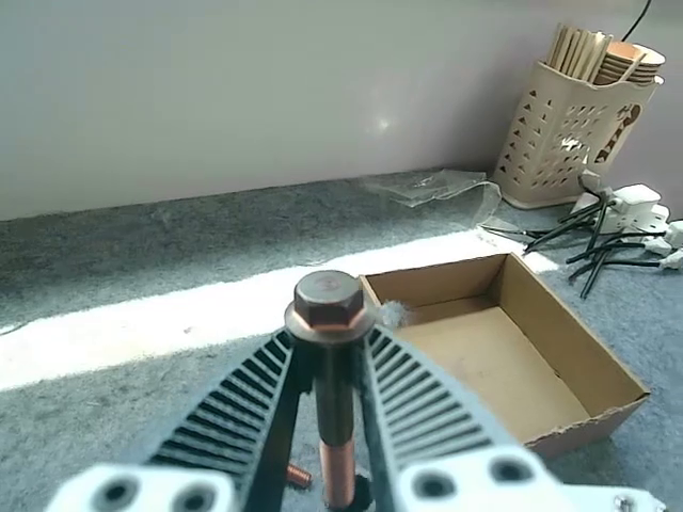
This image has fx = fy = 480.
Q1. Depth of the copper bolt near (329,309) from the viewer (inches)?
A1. 4.5

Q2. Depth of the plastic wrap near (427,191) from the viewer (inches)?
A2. 23.7

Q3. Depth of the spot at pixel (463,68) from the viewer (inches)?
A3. 22.4

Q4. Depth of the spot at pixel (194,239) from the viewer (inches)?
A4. 17.6

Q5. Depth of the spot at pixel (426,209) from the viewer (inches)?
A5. 22.3

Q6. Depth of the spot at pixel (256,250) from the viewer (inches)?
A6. 17.7

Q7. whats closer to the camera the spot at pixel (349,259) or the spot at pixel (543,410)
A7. spot at pixel (543,410)

